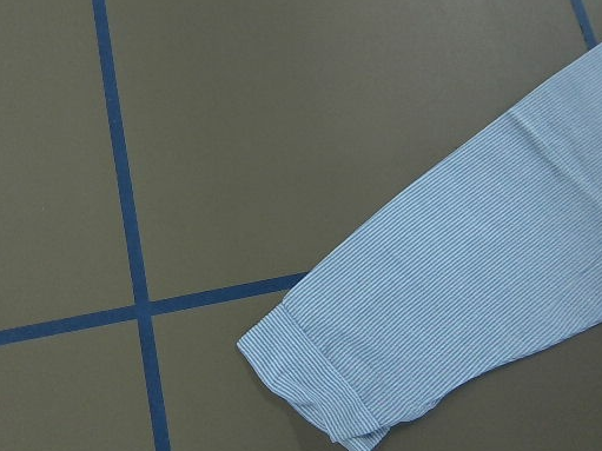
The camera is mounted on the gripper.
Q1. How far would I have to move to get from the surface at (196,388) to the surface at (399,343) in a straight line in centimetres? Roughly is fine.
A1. 15

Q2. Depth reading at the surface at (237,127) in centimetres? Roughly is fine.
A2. 42

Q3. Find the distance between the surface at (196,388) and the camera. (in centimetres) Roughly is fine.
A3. 37

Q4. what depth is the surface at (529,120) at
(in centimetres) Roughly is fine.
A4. 45

